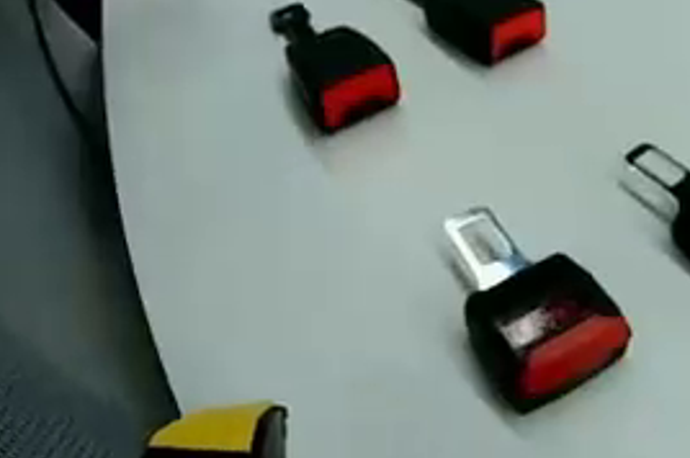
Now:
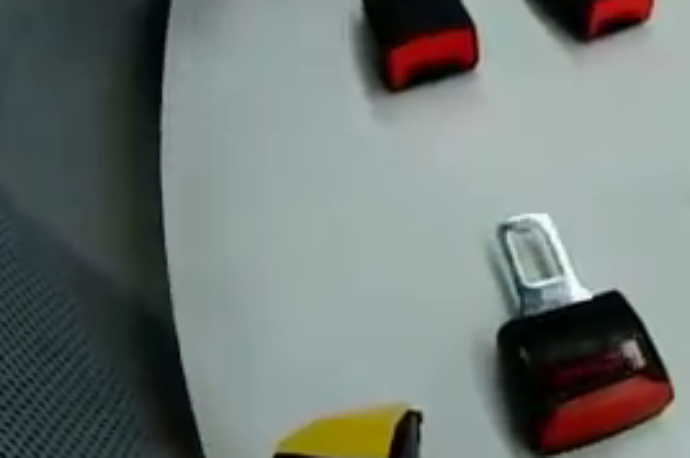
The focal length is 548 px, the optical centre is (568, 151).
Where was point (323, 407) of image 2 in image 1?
[317, 410]
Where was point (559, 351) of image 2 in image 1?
[523, 313]
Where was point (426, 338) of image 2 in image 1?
[399, 330]
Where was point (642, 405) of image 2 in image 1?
[606, 347]
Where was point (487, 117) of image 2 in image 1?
[417, 140]
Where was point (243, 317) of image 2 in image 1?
[228, 346]
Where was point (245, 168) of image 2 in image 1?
[206, 217]
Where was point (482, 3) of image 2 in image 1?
[394, 45]
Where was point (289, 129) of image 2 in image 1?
[240, 178]
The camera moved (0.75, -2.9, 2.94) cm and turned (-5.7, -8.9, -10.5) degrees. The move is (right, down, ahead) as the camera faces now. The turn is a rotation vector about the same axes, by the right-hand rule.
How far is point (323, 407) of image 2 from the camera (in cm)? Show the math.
In image 1: (317, 410)
Lens distortion: too large to triangulate
Depth ≈ 16.7 cm
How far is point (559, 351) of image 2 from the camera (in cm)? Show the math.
In image 1: (523, 313)
Lens distortion: too large to triangulate
Depth ≈ 16.7 cm
